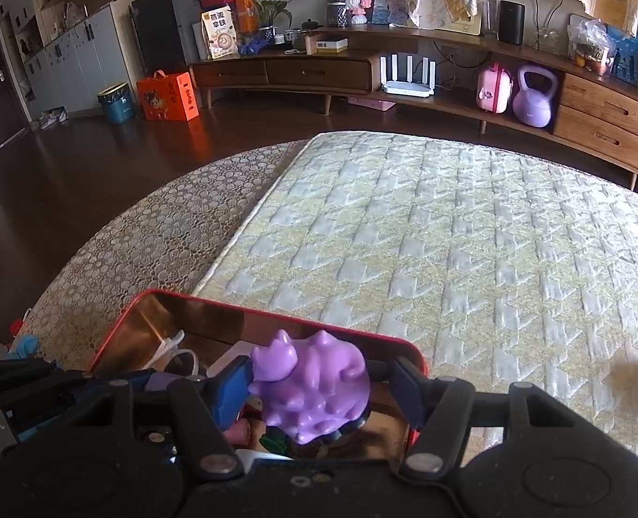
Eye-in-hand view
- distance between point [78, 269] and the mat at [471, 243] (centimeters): 41.9
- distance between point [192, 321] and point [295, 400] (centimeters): 12.8
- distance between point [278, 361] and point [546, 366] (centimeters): 20.0
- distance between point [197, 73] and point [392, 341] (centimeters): 219.5
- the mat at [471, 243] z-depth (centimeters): 29.8
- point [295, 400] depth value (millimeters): 116
